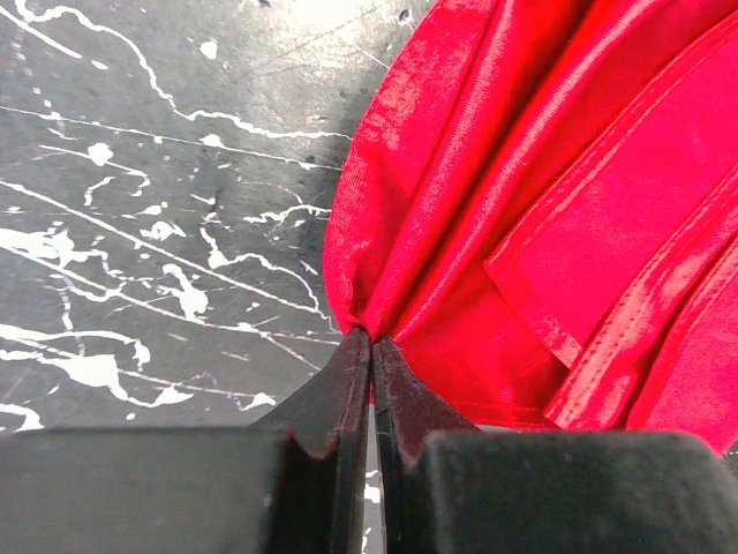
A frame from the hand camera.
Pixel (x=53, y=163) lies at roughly 161 millimetres from the camera.
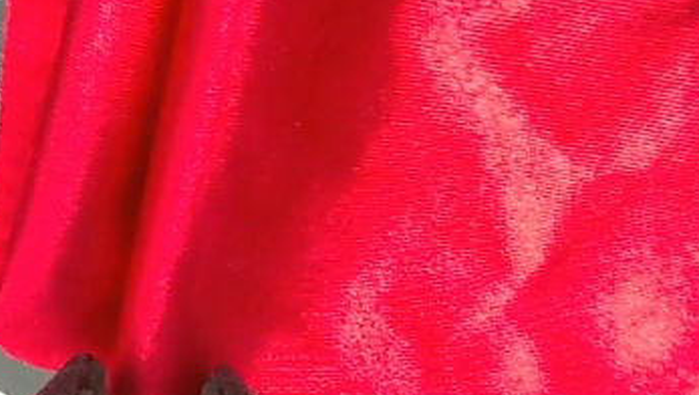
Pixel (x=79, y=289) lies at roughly 144 millimetres from the camera.
